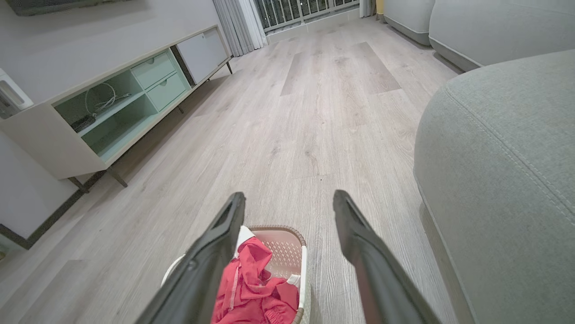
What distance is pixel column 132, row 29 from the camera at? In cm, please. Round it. around 185 cm
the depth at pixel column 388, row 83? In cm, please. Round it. around 132 cm
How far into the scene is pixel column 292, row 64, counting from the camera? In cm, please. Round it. around 235 cm
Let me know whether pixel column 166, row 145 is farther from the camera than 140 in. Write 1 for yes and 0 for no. 0
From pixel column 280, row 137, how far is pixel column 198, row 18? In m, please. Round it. around 2.67 m
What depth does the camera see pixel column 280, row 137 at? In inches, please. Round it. around 47 in
